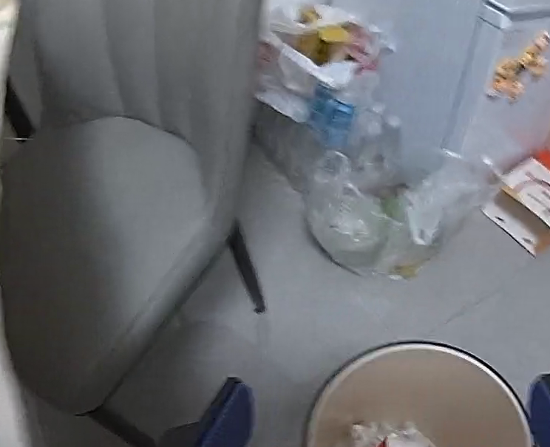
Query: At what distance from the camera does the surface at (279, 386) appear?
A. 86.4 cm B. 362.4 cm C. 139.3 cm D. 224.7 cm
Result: A. 86.4 cm
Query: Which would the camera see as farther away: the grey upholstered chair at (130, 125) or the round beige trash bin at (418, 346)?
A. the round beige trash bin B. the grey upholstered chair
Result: B. the grey upholstered chair
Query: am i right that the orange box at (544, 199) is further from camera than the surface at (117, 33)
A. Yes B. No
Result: A. Yes
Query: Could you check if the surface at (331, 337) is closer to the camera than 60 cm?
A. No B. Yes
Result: A. No
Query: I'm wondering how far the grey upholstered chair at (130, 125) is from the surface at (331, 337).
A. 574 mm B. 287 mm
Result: A. 574 mm
